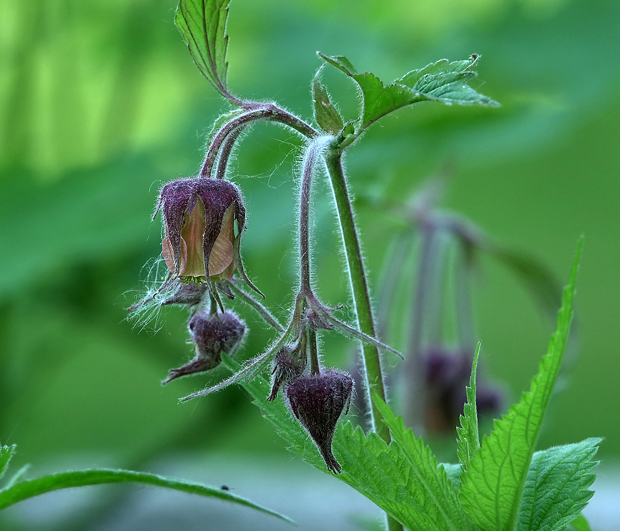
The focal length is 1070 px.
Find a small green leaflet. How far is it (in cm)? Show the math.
Position in the image: (413, 87)
Edge pixels: (323, 59), (496, 101)
Size in pixels = √((496 - 323)² + (101 - 59)²) = 178 px
True size ≈ 2.7 cm
Distance = focal length × true size / size in pixels = 1070 × 2.7 / 178 = 16.2 cm
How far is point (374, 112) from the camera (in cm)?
16.4
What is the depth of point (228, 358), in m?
0.179
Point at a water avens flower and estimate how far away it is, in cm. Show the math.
Position in the image: (201, 227)
Edge pixels: (196, 177), (206, 277)
Size in pixels = √((206 - 196)² + (277 - 177)²) = 100 px
True size ≈ 1.6 cm
Distance = focal length × true size / size in pixels = 1070 × 1.6 / 100 = 17.1 cm
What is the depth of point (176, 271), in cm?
16.8
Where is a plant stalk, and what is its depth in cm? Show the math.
Position in the image: (357, 289)
Edge pixels: (335, 150), (384, 441)
Size in pixels = √((384 - 335)² + (441 - 150)²) = 295 px
True size ≈ 4.9 cm
Distance = focal length × true size / size in pixels = 1070 × 4.9 / 295 = 17.8 cm
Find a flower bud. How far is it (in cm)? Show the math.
Position in the image: (321, 407)
Edge pixels: (319, 374), (330, 469)
Size in pixels = √((330 - 319)² + (469 - 374)²) = 96 px
True size ≈ 1.5 cm
Distance = focal length × true size / size in pixels = 1070 × 1.5 / 96 = 16.7 cm
